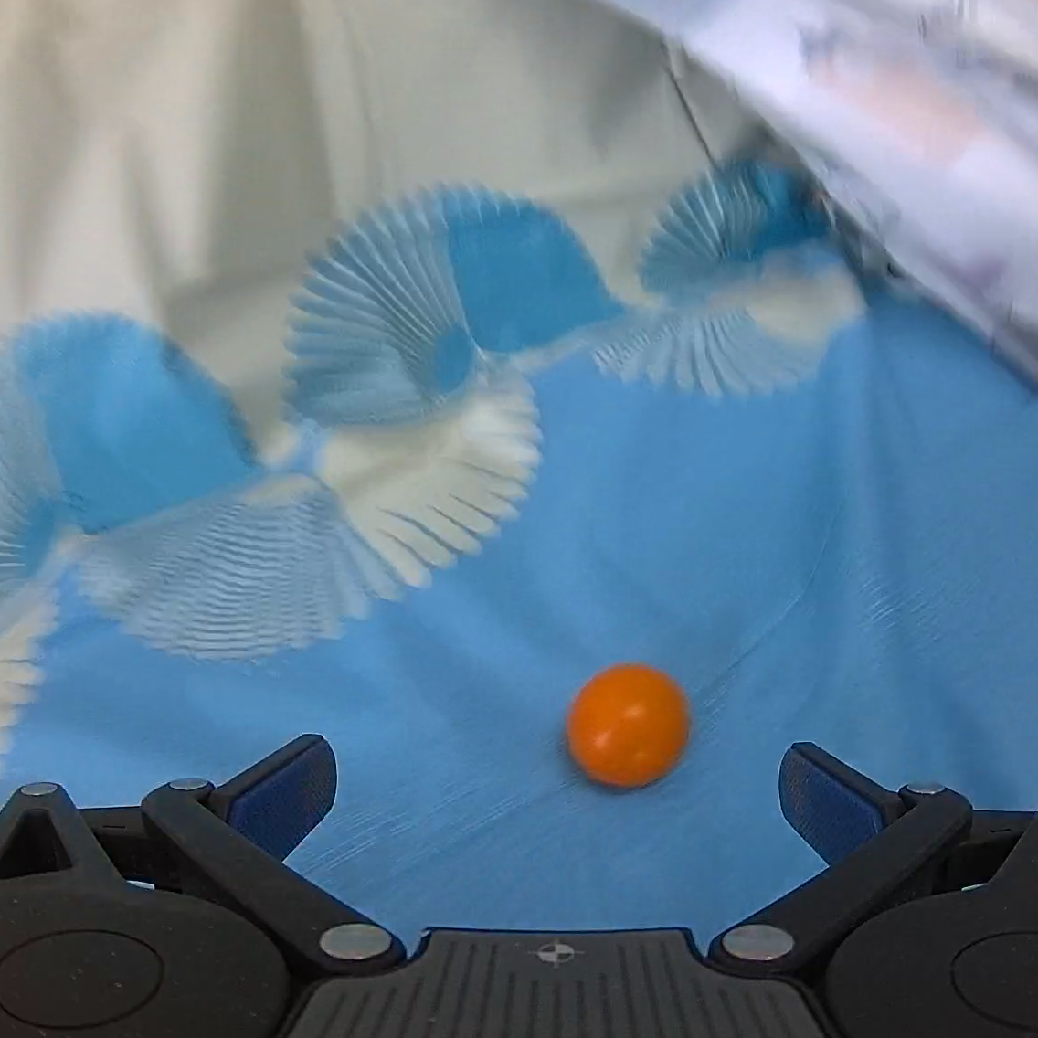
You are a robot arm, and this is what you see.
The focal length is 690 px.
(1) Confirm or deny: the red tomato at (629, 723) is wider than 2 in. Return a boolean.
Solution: False
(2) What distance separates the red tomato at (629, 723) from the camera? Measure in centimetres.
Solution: ~19.0 cm
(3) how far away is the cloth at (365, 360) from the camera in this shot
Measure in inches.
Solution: ~15.0 in
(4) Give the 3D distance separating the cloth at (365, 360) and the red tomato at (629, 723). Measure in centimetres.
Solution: ~29.1 cm
